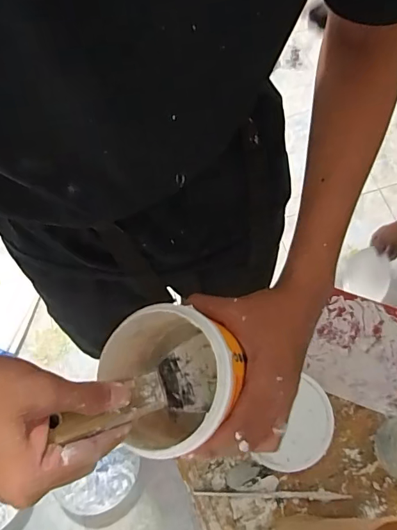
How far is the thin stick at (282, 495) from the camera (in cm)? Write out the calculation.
Opposite edges: (193, 495), (352, 496)
Physical size ≈ 18.2 cm
Size in the image = √((352 − 193)² + (496 − 495)²) = 159 px
Focal length ≈ 420 px
Depth = focal length × physical size / size in the image = 420 × 18.2 / 159 = 48.1 cm
